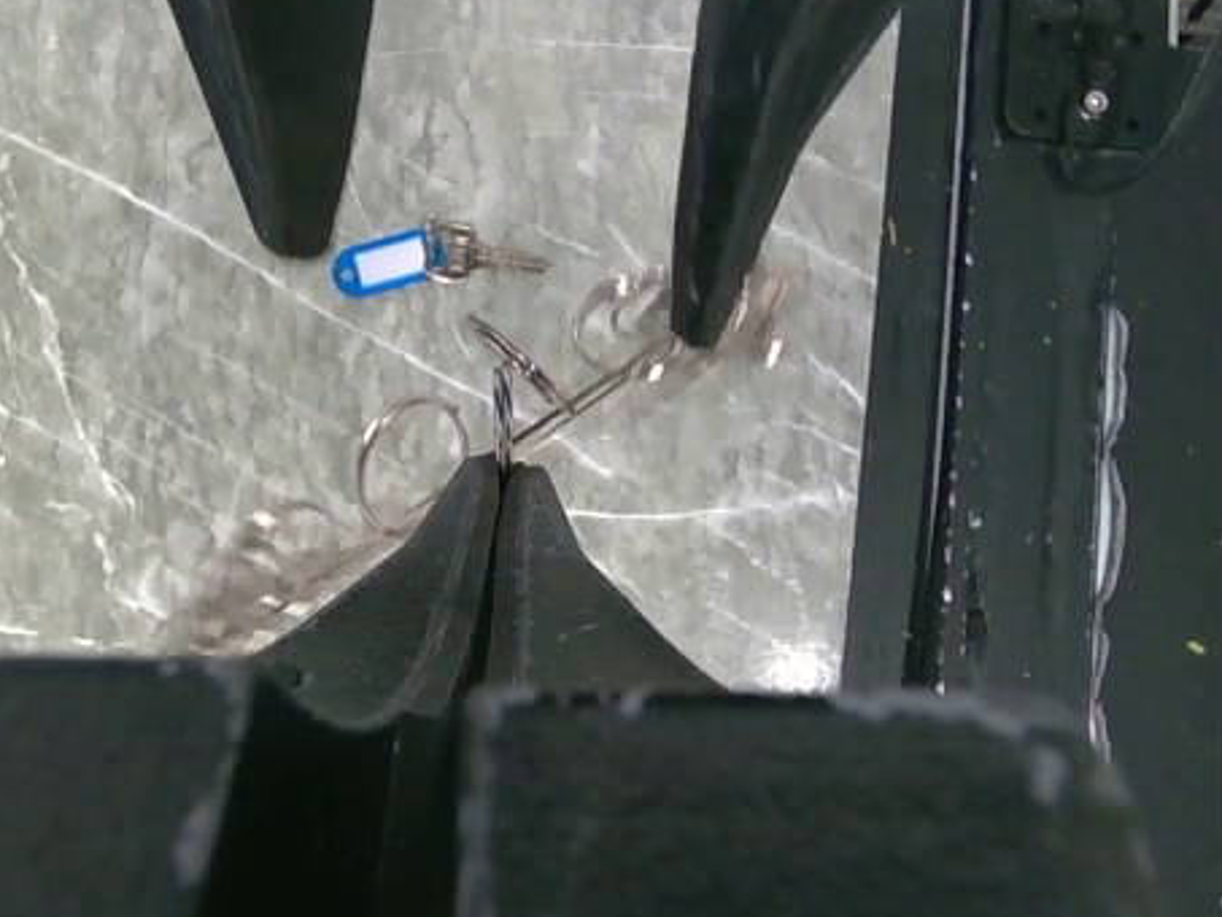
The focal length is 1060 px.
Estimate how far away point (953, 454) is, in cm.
44.1
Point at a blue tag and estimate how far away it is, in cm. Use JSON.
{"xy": [384, 265], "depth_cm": 45.4}
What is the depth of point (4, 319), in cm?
45.4
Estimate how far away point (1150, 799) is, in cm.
41.7
